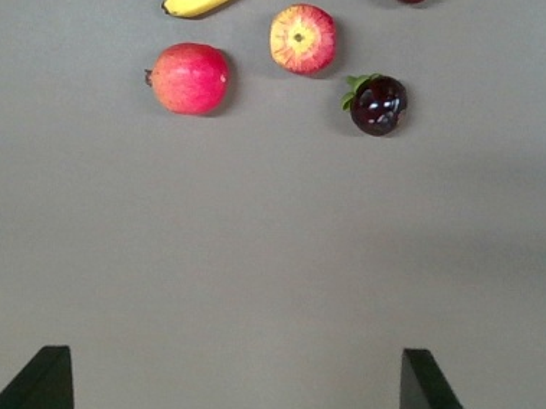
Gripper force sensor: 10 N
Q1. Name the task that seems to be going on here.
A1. Possibly picking up fruit

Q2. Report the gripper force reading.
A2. The gripper force sensor reads 10 N.

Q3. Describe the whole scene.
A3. Several fruit-like items lie on a plain grey surface near the top of the view, including a red pomegranate-like fruit, a red and yellow apple, a dark purple fruit with green leaves and part of a banana. A bit of another dark red item shows at the top edge. Two dark gripper fingers are visible at the bottom corners, with nothing between them.

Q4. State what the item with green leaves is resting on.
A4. It is resting on a plain grey surface.

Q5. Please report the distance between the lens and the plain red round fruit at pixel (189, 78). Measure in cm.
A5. 55.1 centimeters.

